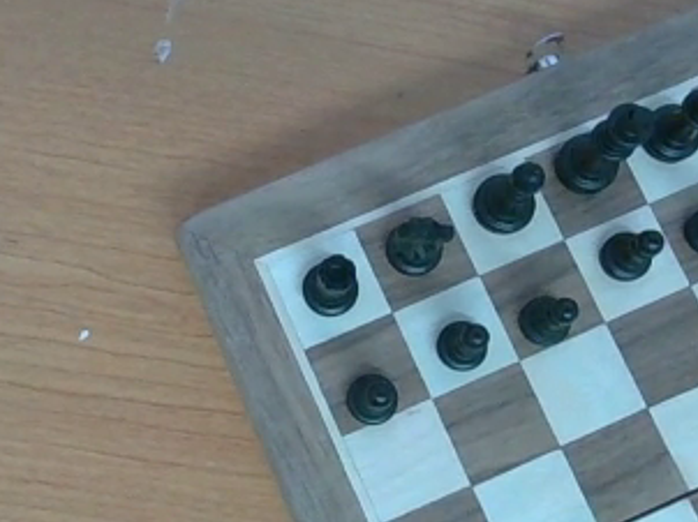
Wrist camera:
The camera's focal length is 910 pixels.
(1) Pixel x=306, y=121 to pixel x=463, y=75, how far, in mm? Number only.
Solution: 59
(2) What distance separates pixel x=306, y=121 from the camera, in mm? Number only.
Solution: 330
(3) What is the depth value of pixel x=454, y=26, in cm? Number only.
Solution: 34.4
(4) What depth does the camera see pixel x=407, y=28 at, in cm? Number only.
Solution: 34.2
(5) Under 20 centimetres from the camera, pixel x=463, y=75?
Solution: no
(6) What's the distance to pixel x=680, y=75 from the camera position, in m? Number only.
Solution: 0.322
